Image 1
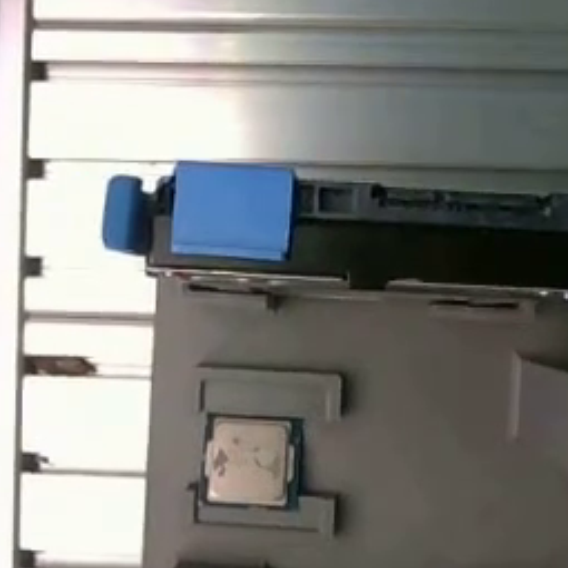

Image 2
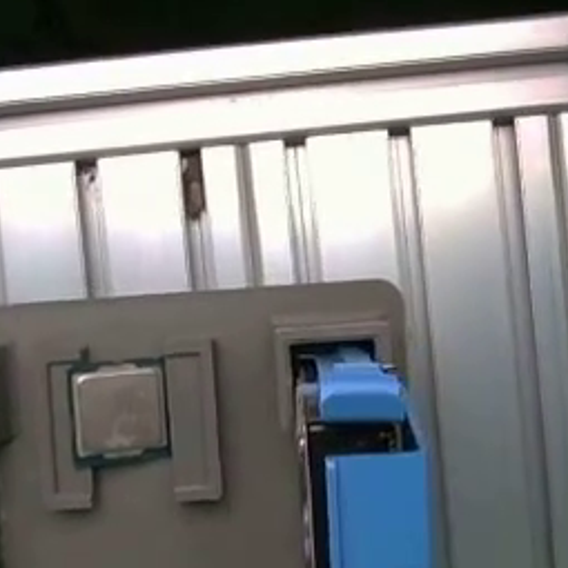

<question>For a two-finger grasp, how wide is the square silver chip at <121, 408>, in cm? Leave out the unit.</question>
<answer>3.3</answer>
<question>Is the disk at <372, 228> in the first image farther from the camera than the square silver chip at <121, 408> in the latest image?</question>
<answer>No</answer>
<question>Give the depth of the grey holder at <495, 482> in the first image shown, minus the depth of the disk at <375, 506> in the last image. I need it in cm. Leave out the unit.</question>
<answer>16.9</answer>
